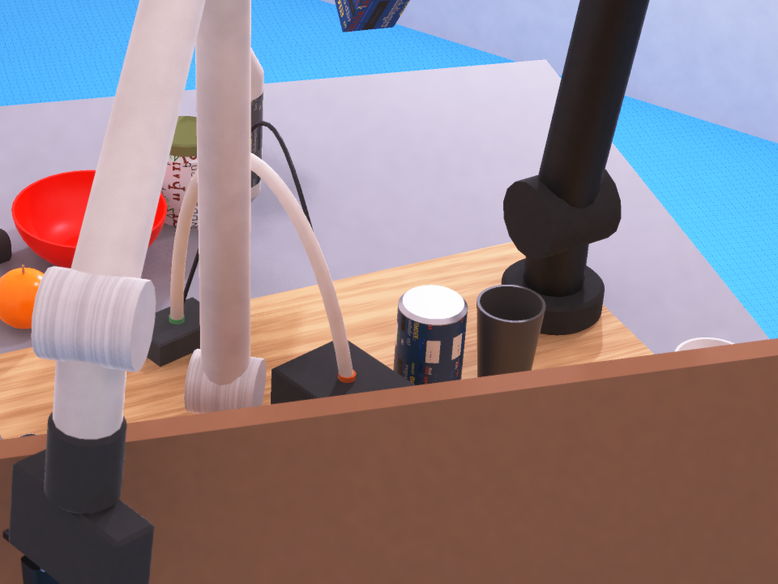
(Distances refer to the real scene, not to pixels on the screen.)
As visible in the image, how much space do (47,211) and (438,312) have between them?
52.6cm

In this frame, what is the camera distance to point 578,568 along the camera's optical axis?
58.85 inches

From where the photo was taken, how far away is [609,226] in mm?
2051

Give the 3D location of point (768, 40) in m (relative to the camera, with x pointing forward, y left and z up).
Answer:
(4.236, -0.798, 0.527)

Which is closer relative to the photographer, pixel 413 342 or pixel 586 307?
pixel 413 342

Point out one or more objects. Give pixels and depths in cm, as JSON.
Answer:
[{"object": "cup", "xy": [507, 328], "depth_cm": 189.8}]

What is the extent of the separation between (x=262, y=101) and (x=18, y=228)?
31.4 centimetres

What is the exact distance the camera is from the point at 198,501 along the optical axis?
4.442 ft

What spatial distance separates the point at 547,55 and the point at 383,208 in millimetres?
2335

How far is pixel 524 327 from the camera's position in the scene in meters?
1.900

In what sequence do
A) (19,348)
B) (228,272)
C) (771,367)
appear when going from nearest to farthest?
(771,367), (228,272), (19,348)

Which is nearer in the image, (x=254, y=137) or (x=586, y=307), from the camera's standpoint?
(x=586, y=307)

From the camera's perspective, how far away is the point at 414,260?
2190 mm

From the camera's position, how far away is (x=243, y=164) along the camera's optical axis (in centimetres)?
153.5

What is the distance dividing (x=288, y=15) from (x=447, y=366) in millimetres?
2935

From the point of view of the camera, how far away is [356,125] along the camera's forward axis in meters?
2.445

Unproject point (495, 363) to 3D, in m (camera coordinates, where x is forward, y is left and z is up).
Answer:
(1.927, -0.102, -0.069)

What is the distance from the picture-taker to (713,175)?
419.6 centimetres
